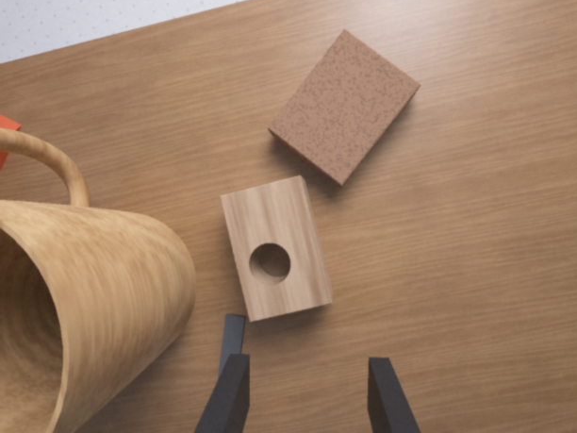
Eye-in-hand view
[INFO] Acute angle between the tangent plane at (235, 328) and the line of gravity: 90°
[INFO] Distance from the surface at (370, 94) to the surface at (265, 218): 0.09 m
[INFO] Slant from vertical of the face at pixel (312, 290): 90°
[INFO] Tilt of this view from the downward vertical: 7°
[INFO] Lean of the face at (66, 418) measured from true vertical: 1°
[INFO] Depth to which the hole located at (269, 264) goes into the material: 0.03 m
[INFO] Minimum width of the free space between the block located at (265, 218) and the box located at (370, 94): 0.01 m
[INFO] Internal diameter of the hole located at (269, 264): 0.02 m
